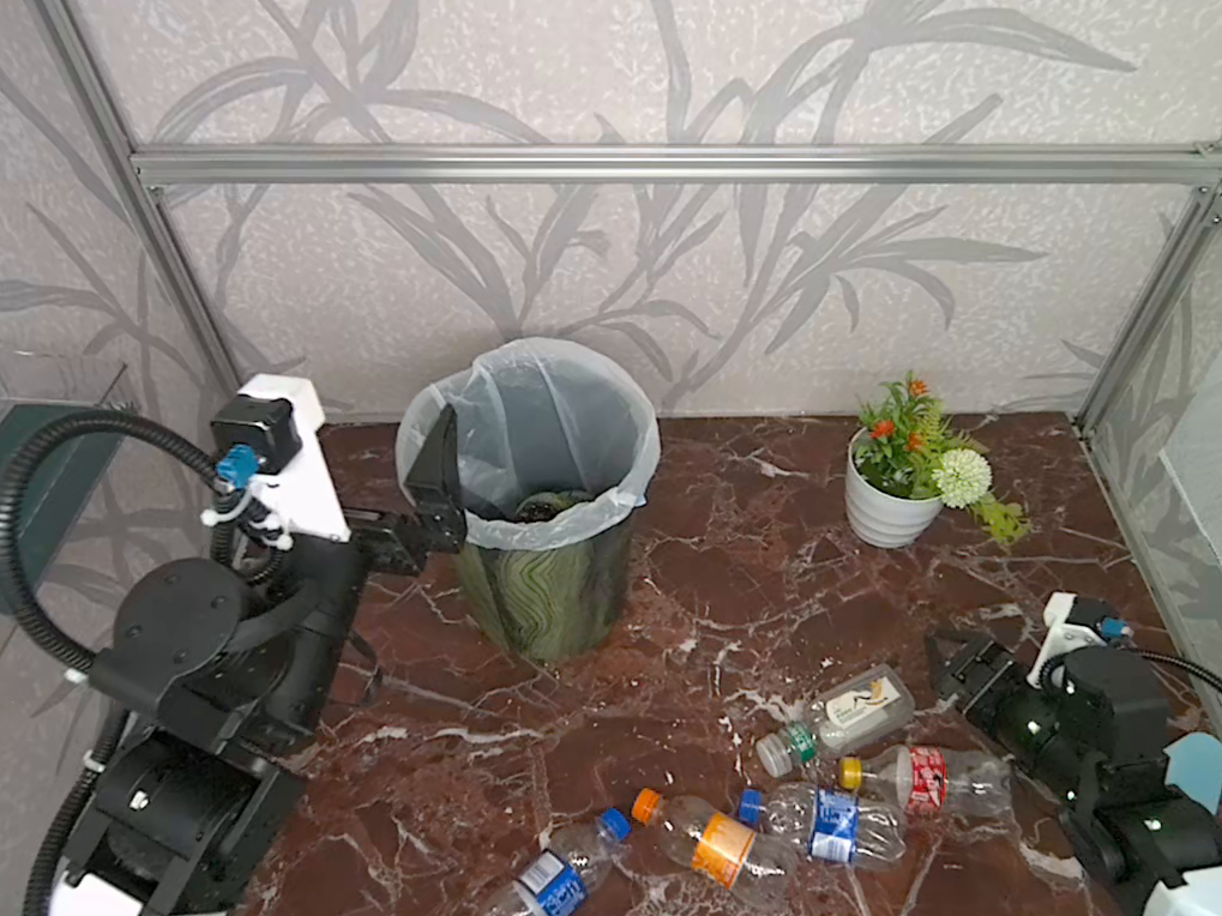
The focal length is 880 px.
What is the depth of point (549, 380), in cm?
93.0
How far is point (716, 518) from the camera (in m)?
1.126
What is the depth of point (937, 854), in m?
0.860
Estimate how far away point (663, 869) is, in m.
0.849
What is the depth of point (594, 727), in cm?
94.6
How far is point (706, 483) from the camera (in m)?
1.162
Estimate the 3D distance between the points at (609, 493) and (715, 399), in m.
0.489
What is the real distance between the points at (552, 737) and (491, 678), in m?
0.102
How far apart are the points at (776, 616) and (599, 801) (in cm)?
29.8
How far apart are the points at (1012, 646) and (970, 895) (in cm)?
29.2
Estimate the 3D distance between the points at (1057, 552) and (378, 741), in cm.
83.4
